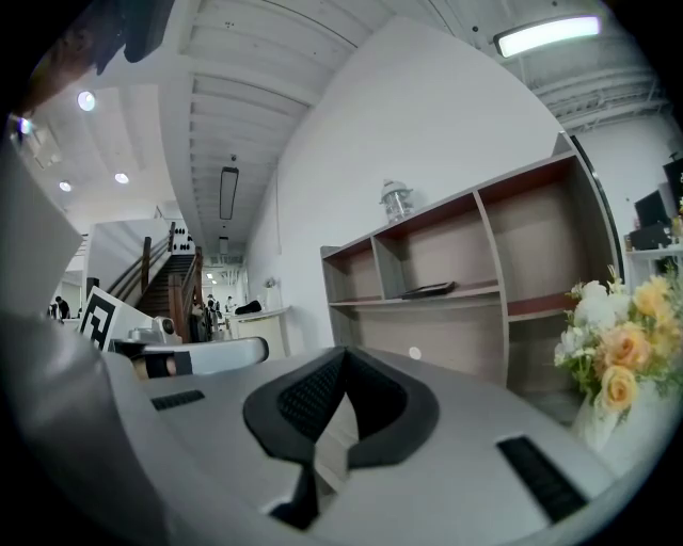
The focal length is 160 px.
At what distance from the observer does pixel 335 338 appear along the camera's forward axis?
0.694m

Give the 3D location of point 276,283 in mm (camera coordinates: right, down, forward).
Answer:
(-760, 136, 1702)

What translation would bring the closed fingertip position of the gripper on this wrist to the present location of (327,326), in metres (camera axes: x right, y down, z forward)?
(-0.106, 0.293, 0.852)

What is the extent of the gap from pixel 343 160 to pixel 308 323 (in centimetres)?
109.6

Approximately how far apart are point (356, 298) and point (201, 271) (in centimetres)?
411.5

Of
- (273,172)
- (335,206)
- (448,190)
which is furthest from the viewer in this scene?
(273,172)

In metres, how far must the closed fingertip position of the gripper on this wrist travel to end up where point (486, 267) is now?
0.469

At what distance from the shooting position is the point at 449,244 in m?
0.434

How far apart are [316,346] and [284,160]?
1913mm

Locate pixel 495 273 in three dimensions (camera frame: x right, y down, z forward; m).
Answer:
(0.402, 0.007, 0.338)

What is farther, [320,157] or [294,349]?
[294,349]

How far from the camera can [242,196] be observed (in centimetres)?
227.3

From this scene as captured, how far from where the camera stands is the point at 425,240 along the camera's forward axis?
0.493 meters

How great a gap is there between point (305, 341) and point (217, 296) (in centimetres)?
436.2

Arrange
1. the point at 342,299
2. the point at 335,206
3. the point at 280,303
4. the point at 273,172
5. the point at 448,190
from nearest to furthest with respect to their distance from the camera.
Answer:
the point at 448,190, the point at 342,299, the point at 335,206, the point at 280,303, the point at 273,172

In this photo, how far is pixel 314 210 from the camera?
102.8 cm

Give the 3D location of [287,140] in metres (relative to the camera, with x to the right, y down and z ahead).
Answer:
(-0.673, -1.523, 1.509)

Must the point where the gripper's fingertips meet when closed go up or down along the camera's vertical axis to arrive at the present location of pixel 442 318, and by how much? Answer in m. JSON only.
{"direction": "down", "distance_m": 0.098}

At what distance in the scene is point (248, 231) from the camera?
135.71 inches

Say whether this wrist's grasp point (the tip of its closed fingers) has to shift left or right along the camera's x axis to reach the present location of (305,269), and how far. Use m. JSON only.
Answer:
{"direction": "left", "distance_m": 0.282}

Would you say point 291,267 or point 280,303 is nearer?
point 291,267

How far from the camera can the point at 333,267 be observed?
0.753 m

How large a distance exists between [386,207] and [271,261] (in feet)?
5.594

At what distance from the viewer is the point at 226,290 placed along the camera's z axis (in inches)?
163.15

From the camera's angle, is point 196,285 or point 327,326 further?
point 196,285

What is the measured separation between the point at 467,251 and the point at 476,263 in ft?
0.144

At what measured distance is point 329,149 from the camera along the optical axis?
0.882 metres
